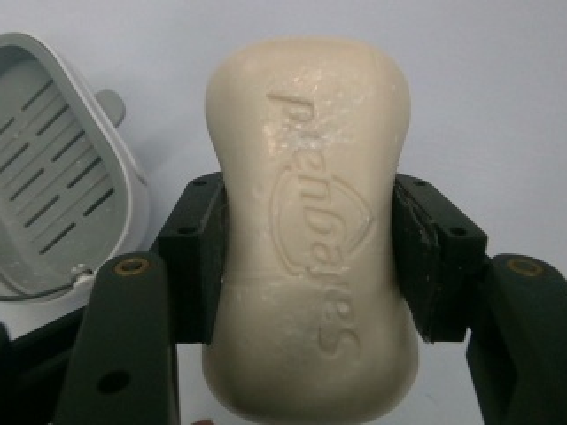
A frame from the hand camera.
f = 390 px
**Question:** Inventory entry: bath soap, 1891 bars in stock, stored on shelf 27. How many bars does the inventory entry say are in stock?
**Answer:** The entry says 1891 bars are in stock.

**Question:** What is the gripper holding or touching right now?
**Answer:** The gripper is holding a cream-coloured bar of soap between its two dark jaws.

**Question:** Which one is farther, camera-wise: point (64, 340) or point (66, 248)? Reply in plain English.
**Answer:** Point (66, 248) is the farther one.

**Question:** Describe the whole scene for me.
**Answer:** A dark two-jawed gripper holds a cream bar of soap with raised or pressed lettering on its face. To the left is a grey and white dish with slots in its base. The background is a plain pale surface.

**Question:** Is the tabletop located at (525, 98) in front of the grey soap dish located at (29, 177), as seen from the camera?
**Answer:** no

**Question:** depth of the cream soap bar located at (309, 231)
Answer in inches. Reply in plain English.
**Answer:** Its depth is about 3.2 in.

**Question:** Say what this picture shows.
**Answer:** The picture shows a cream soap bar held between dark gripper jaws, with a slotted grey dish off to the left.

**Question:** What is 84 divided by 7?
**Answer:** 84 divided by 7 is 12.

